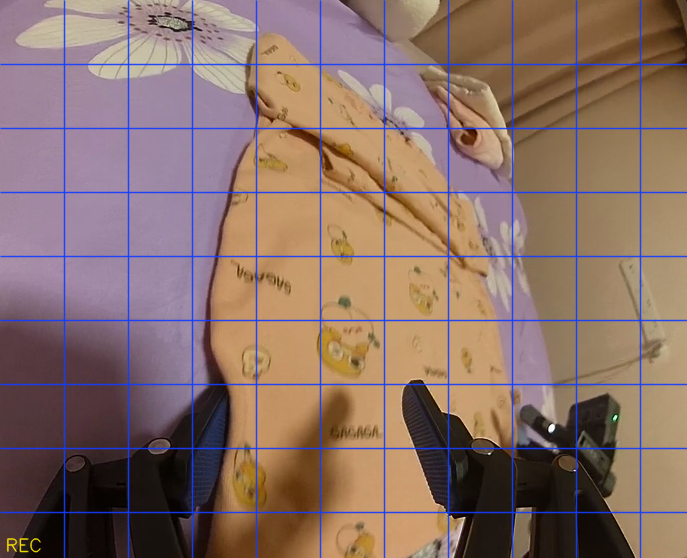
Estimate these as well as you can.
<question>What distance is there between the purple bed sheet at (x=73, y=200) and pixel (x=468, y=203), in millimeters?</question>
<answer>516</answer>
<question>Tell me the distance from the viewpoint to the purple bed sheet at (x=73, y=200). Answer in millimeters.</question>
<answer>85</answer>
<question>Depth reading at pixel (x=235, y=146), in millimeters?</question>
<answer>164</answer>
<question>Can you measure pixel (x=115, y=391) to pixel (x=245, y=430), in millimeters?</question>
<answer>48</answer>
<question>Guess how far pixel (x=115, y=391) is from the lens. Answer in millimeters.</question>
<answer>75</answer>
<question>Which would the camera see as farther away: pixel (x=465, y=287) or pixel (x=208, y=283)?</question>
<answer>pixel (x=465, y=287)</answer>
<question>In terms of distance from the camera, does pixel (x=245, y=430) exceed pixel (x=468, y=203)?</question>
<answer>No.</answer>
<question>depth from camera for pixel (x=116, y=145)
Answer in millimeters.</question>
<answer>107</answer>
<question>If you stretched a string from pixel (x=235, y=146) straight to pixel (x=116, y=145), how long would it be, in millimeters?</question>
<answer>72</answer>
